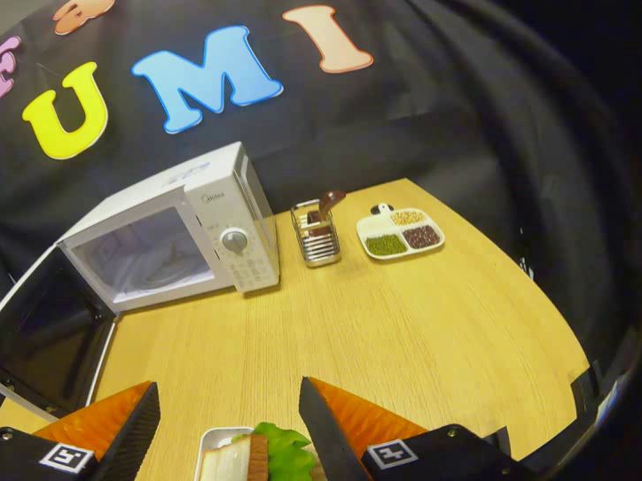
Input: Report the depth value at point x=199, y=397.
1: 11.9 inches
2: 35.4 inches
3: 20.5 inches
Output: 1: 11.9 inches
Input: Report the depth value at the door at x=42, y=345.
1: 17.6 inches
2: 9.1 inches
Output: 2: 9.1 inches
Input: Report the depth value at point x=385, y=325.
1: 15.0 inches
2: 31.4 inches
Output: 1: 15.0 inches
